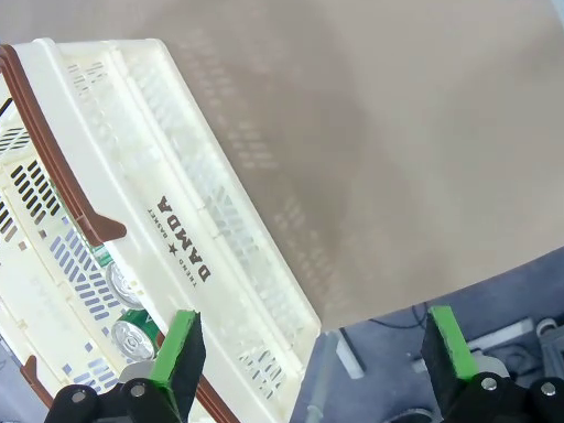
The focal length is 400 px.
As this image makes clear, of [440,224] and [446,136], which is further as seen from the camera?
[440,224]

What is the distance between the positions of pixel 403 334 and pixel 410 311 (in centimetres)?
11.4

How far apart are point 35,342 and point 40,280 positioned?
0.244ft

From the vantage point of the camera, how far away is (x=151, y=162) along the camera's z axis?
30.5 centimetres

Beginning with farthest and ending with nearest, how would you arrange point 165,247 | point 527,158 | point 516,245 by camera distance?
1. point 516,245
2. point 527,158
3. point 165,247

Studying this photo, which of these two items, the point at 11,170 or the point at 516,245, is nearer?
the point at 516,245

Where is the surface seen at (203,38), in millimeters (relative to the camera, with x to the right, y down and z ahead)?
(-79, -172, 367)

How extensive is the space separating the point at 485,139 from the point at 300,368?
28.1 centimetres

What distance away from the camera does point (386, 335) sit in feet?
4.895

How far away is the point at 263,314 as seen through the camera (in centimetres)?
36.3

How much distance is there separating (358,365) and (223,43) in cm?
148.6

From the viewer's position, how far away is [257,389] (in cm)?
30.1

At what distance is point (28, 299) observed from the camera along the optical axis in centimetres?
38.2

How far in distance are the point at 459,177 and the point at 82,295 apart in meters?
0.452

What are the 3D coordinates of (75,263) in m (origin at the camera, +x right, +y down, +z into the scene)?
(-0.263, 0.067, 0.460)

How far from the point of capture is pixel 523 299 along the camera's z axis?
1.273m

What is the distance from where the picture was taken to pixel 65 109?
232 mm

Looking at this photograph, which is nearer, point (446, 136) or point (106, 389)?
point (446, 136)

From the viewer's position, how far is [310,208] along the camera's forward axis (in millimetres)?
404

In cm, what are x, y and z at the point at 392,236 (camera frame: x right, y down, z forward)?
(11.1, 2.5, 39.2)

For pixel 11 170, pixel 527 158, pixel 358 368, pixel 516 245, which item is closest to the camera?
pixel 527 158

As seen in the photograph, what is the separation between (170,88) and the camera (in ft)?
1.193

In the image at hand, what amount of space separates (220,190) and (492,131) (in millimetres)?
264
